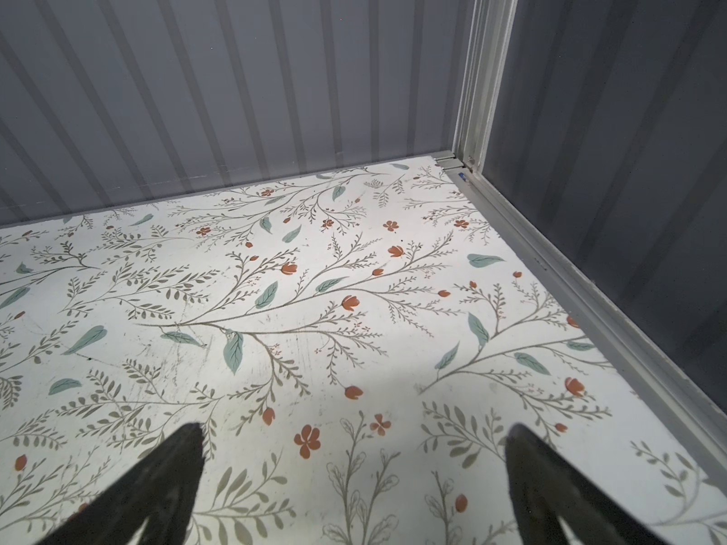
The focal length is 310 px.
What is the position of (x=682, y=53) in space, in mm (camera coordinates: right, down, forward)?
(217, -140, 213)

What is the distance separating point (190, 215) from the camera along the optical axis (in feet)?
1.21

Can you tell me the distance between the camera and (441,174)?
0.40 m

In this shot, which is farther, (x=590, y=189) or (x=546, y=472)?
(x=590, y=189)

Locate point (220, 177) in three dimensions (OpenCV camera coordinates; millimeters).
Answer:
(-210, -131, 439)

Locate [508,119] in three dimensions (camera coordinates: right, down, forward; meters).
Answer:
(0.189, -0.188, 0.402)

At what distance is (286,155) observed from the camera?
0.44 metres

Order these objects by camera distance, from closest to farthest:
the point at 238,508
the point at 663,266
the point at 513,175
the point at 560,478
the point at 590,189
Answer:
1. the point at 560,478
2. the point at 238,508
3. the point at 663,266
4. the point at 590,189
5. the point at 513,175

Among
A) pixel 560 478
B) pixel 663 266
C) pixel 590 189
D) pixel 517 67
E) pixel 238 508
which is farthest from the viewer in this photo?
pixel 517 67

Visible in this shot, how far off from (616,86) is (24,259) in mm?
605

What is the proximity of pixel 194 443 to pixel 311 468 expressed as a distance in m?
0.11

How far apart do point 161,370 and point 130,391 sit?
22 millimetres

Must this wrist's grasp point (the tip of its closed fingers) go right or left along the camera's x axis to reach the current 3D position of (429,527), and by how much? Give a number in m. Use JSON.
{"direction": "right", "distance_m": 0.038}

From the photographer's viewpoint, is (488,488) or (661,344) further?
(661,344)

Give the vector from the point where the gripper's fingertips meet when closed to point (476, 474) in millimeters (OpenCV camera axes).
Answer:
(67, 57, 79)

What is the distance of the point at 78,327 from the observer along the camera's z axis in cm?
25.8

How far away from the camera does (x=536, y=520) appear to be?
0.278 ft

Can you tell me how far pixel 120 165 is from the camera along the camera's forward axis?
398mm

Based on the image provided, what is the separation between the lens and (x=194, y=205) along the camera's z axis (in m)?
0.38

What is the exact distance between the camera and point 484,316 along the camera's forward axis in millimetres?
247

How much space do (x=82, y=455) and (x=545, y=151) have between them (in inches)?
18.85

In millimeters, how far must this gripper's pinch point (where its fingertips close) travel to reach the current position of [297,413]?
119

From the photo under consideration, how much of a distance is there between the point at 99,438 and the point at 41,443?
0.04m

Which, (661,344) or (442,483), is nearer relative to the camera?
(442,483)

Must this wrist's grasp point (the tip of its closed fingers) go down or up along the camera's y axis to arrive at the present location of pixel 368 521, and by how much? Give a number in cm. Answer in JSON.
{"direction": "down", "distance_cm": 7.3}

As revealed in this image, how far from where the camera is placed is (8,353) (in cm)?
24.2

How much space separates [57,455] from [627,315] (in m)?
0.46
